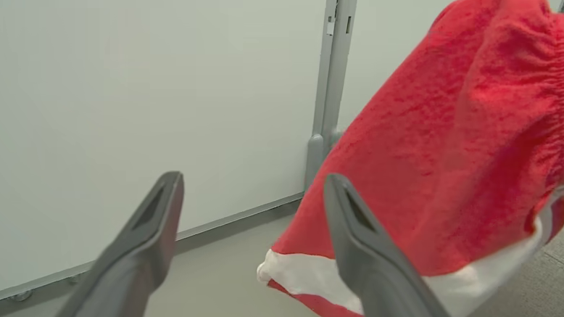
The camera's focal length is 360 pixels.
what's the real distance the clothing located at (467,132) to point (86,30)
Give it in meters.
Around 0.537 m, point to point.
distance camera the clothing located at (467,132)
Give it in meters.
Approximately 0.167 m.
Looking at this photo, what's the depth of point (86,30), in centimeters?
Roughly 50.8 cm.
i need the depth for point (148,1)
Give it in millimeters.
It's roughly 544 mm from the lens.
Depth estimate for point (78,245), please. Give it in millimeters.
Approximately 618 mm.
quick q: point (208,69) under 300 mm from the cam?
no
